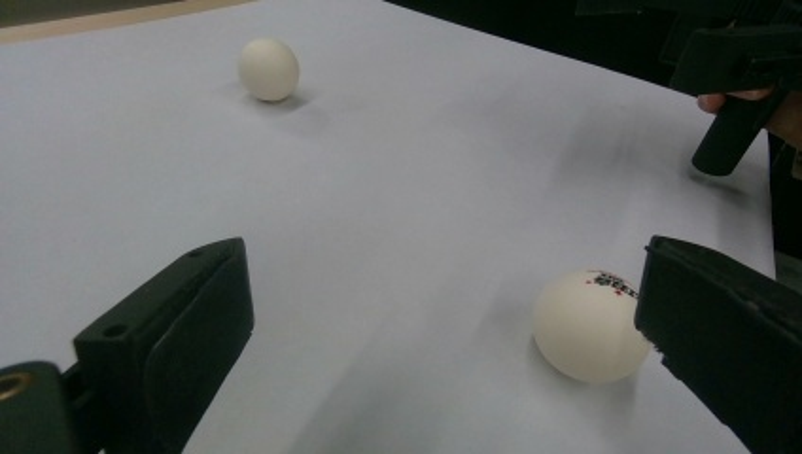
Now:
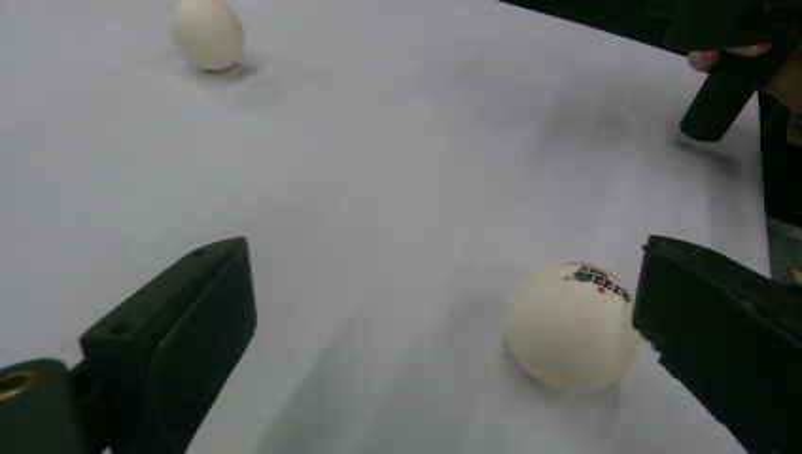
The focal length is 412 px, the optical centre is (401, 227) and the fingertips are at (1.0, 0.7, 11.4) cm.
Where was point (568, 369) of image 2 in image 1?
[590, 361]
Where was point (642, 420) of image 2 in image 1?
[655, 413]
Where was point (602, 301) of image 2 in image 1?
[619, 302]
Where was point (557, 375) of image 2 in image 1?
[580, 369]
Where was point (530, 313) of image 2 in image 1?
[556, 312]
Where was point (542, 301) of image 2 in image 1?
[567, 301]
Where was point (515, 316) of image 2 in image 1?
[542, 317]
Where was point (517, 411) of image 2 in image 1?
[544, 401]
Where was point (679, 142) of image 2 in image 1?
[692, 175]
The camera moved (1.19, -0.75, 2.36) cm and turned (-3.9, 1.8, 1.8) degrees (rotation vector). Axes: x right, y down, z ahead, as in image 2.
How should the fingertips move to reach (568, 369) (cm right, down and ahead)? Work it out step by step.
In image 1: (590, 361)
Lens distortion: small
Corrected for the turn = (590, 361) rotated by (3.9, -1.8, -1.8) degrees = (575, 323)
Disparity in y = 323 - 369 = -46 px
Pixels from centre = 323 - 227 = 96 px
Depth = (focal length * move down - pixels from centre * move ahead) / disparity = (412 * (-0.75) - 96 * 2.36) / (-46) = (-309 - 226.56) / (-46) = -535.56 / (-46) = 11.6 cm
Right of the camera = (x - centre x) * depth / focal length = (568 - 401) * 11.6 / 412 = 4.7 cm
Down from the camera = (y - centre y) * depth / focal length = (369 - 227) * 11.6 / 412 = 4.0 cm
From the fingertips = (right, down, depth) - fingertips = (4.7, 4.0, 11.6) - (1.0, 0.7, 11.4) = (3.7, 3.3, 0.2) cm
Between the fingers? no
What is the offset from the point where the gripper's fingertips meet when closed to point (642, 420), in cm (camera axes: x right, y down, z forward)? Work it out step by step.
In image 1: (655, 413)
Lens distortion: small
Corrected for the turn = (655, 413) rotated by (3.9, -1.8, -1.8) degrees = (636, 370)
Disparity in y = 370 - 420 = -50 px
Pixels from centre = 370 - 227 = 143 px
Depth = (focal length * move down - pixels from centre * move ahead) / disparity = (412 * (-0.75) - 143 * 2.36) / (-50) = (-309 - 337.48) / (-50) = -646.48 / (-50) = 12.9 cm
Right of the camera = (x - centre x) * depth / focal length = (642 - 401) * 12.9 / 412 = 7.5 cm
Down from the camera = (y - centre y) * depth / focal length = (420 - 227) * 12.9 / 412 = 6.0 cm
From the fingertips = (right, down, depth) - fingertips = (7.5, 6.0, 12.9) - (1.0, 0.7, 11.4) = (6.5, 5.3, 1.5) cm
Between the fingers? no
